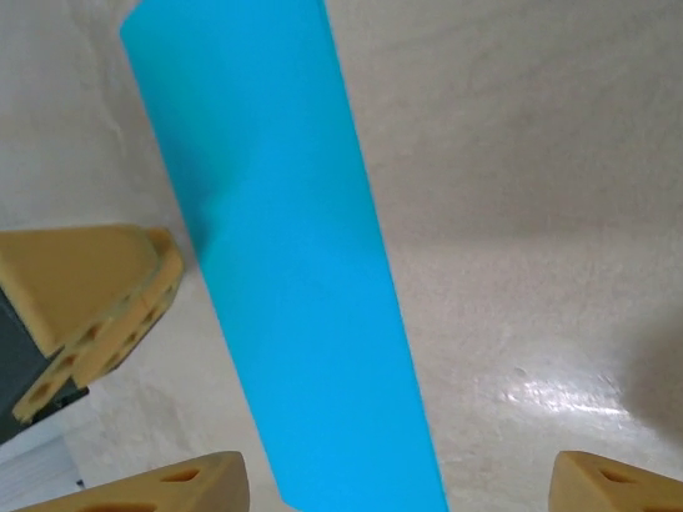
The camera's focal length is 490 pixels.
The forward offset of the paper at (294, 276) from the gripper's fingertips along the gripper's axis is 0.078 m.
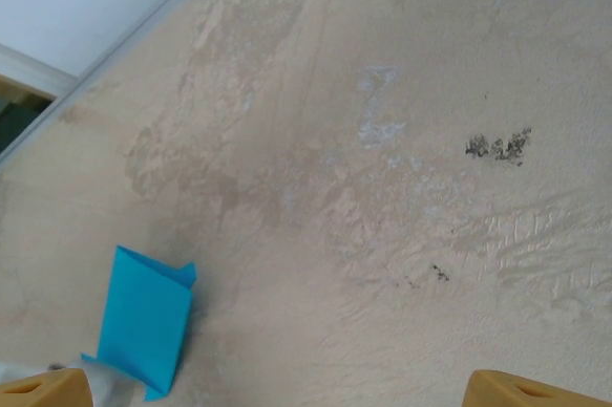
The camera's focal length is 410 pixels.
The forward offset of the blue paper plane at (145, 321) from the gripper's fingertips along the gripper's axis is 0.209 m.
